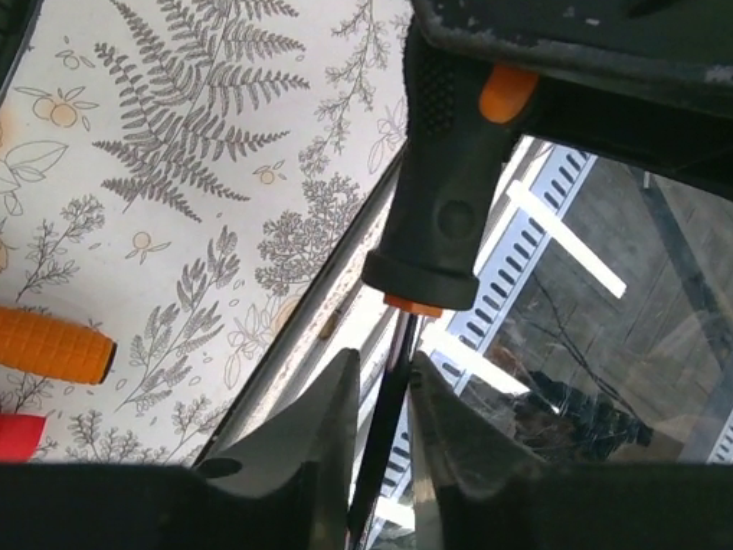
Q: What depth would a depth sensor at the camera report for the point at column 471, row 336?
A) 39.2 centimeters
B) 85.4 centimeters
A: A)
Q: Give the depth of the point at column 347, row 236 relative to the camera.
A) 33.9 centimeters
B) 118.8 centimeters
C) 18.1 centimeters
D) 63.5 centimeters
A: A)
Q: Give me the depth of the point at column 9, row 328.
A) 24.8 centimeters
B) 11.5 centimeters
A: A)
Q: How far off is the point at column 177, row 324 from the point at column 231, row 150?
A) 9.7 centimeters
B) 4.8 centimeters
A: A)
